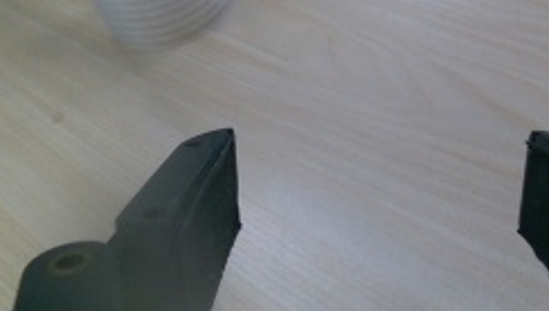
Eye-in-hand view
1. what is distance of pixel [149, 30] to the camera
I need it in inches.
about 9.7 in
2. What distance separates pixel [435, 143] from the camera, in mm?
about 182 mm
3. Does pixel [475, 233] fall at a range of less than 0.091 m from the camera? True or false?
false
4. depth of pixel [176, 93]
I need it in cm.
about 23.2 cm
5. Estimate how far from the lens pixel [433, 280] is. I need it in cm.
about 15.3 cm
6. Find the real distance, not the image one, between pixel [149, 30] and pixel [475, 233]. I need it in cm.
about 17.8 cm
